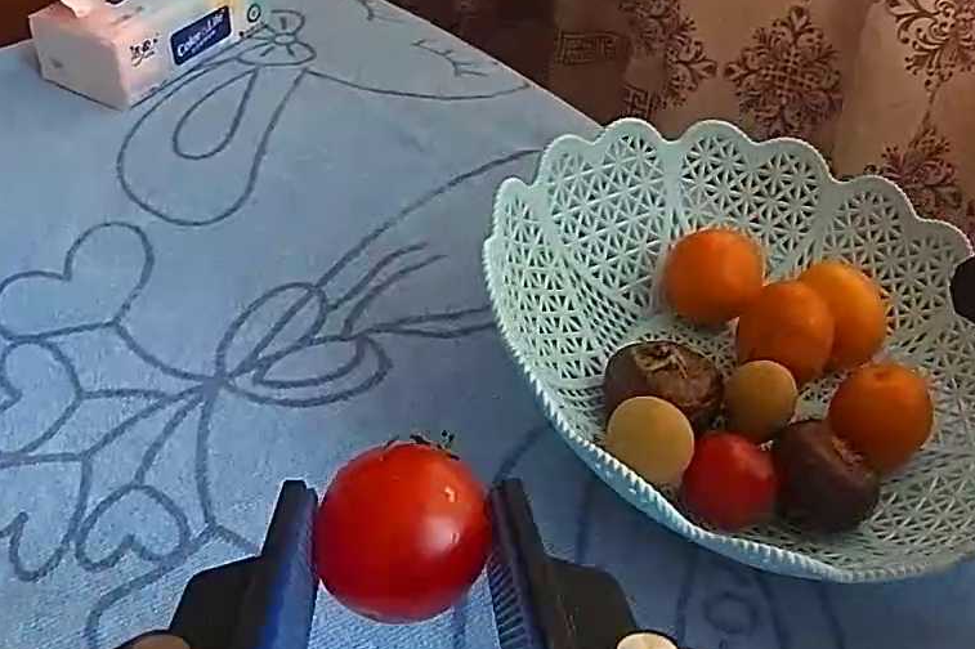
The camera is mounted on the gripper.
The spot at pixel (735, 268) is 1 in above the work surface.
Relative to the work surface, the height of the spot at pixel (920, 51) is 1 in.
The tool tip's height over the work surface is 4 in.
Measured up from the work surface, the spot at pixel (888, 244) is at 1 in.
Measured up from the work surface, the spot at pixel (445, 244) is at 0 in.
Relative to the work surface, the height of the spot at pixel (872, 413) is 1 in.
